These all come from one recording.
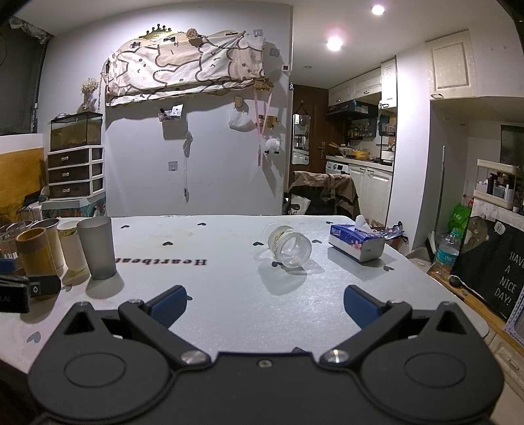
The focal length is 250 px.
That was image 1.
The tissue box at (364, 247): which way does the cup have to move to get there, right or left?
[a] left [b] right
[b]
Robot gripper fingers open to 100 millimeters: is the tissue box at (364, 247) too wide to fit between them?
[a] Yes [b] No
[b]
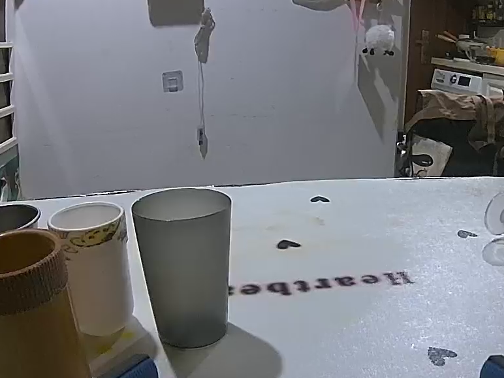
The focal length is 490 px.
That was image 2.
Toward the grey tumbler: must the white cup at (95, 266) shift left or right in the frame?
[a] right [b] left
[a]
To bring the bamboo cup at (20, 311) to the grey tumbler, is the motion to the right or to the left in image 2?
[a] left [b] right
[b]
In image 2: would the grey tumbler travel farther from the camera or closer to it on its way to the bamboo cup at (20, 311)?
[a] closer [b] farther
[a]
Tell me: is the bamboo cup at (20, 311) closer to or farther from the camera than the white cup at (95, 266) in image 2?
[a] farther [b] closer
[b]
